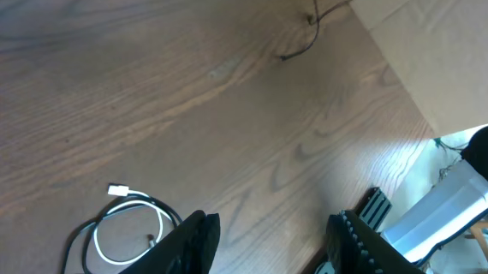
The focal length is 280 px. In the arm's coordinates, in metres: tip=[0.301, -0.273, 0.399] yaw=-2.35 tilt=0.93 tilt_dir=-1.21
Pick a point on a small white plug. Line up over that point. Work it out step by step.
Small white plug: at (119, 190)
Spot straight below the gripper: (144, 229)
Offset right in the image ≈ -0.046 m
Offset up in the image ≈ 0.056 m
Image right, in the arm's axes = (cos(yaw), sin(yaw)) = (cos(-2.35), sin(-2.35)) = (-0.703, -0.711)
Image up, in the arm's axes = (-sin(yaw), cos(yaw)) = (0.711, -0.703)
Move = offset right · image right + offset up · image up = -0.046 · (-0.703, -0.711) + 0.056 · (0.711, -0.703) = (0.072, -0.007) m
New position = tip + move = (0.301, -0.273) + (0.072, -0.007) = (0.373, -0.280) m
Distance to move = √(0.072² + (-0.007)²) = 0.072 m
Lined up before moving (within 0.02 m)? 0.072 ≥ 0.02, so no
